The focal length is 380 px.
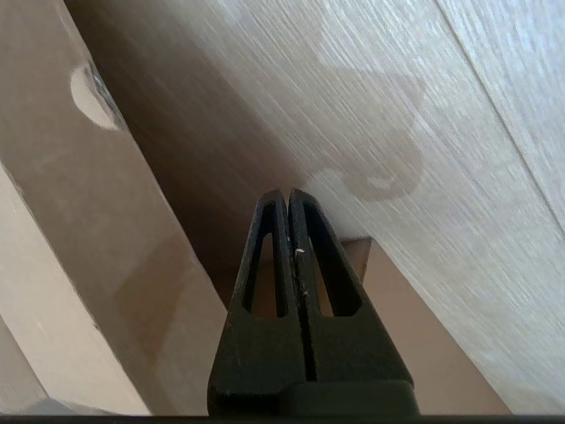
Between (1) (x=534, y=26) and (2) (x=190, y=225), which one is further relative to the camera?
(2) (x=190, y=225)

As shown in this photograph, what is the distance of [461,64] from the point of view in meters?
0.154

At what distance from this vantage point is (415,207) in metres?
0.208

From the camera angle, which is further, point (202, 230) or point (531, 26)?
point (202, 230)

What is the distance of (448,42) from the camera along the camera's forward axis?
0.494ft

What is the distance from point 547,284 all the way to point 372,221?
0.313 feet

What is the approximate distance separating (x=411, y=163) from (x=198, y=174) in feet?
0.436

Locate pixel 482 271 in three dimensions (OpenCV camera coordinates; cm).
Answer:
(11.1, 3.3, 22.2)

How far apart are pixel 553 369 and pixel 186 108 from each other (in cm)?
28.3

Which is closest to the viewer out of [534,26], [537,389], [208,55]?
[534,26]

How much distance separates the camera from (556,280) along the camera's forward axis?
20.9cm

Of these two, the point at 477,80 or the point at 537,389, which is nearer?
the point at 477,80

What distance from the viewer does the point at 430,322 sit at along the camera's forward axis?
10.05 inches

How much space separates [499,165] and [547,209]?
0.032m

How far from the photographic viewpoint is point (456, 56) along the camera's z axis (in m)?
0.153

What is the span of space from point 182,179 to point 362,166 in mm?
125

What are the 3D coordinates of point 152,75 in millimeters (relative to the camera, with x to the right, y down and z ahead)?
(-73, -76, 210)

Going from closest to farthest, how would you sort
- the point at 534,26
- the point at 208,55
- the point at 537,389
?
the point at 534,26, the point at 208,55, the point at 537,389

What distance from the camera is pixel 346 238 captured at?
0.241 meters

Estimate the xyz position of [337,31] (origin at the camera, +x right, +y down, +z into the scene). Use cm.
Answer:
(2.3, -7.5, 16.1)

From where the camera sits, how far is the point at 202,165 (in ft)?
0.803

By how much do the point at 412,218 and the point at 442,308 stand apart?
3.12 inches

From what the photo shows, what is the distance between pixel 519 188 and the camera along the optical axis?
180mm
